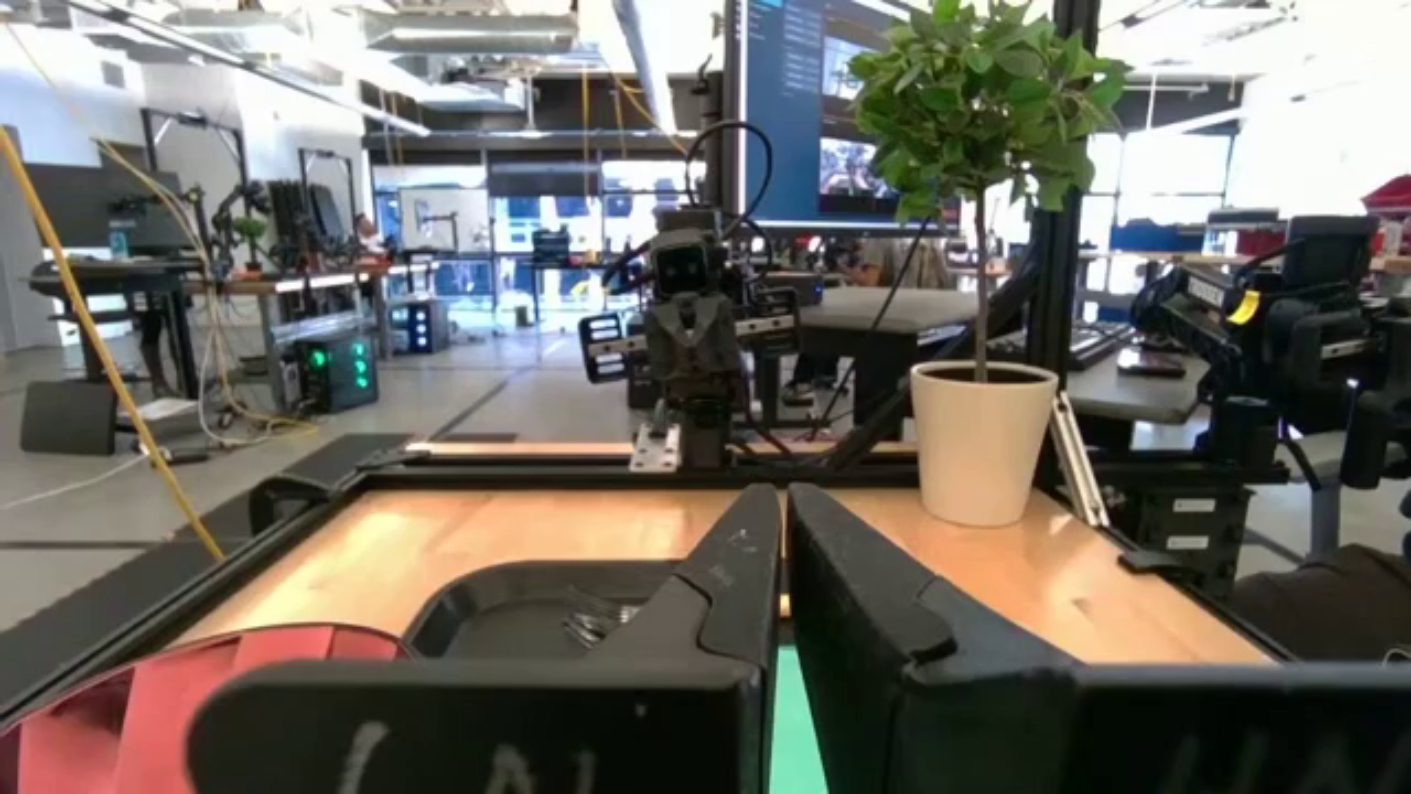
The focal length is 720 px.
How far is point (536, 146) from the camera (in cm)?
551.2
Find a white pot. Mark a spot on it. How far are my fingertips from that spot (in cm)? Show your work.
Where the fingertips would meet: pixel (777, 529), depth ≈ 11.0 cm
White pot: pixel (982, 420), depth ≈ 63.2 cm
Ahead = object depth − fingertip depth = 63.2 − 11.0 = 52.2 cm
Right of the fingertips ≈ 23.0 cm
Down from the fingertips ≈ -0.5 cm
Straight-line distance = √(ahead² + right² + down²) = √(52.2² + 23.0² + (-0.5)²) = 57.0 cm
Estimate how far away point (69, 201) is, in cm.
322.2
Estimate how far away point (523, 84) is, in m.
5.497
